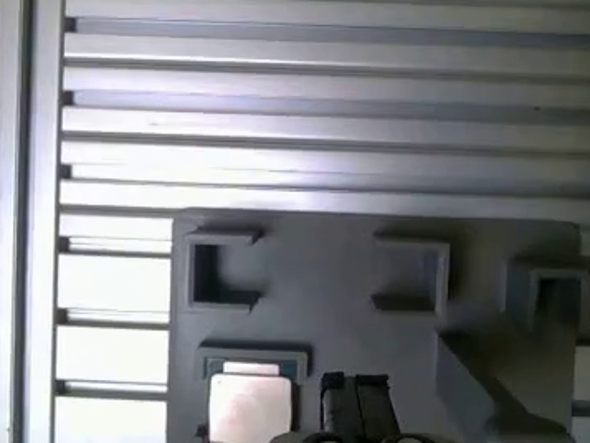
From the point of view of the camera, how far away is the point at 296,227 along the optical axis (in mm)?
349

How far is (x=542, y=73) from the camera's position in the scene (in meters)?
0.34

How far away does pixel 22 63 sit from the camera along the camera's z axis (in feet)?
1.16

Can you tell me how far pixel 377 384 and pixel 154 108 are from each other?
0.24 m

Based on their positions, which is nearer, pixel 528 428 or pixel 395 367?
pixel 528 428

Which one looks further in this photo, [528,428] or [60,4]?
[60,4]

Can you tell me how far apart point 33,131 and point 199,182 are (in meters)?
0.10

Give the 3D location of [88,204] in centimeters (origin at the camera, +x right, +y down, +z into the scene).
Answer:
(-11.3, -1.0, 35.9)

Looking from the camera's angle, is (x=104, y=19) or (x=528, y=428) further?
(x=104, y=19)

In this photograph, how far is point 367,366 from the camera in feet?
1.15

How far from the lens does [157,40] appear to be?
1.150ft

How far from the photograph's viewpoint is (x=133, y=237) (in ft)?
1.17

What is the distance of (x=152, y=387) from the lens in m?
0.36

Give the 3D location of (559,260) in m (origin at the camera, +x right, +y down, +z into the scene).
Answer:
(0.140, 0.021, 0.344)

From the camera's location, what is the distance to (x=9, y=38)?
1.152 feet

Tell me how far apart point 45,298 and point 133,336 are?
53 millimetres

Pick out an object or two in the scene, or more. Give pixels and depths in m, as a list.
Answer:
- cpu [248, 409]: 0.339 m

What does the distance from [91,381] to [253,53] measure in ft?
0.66
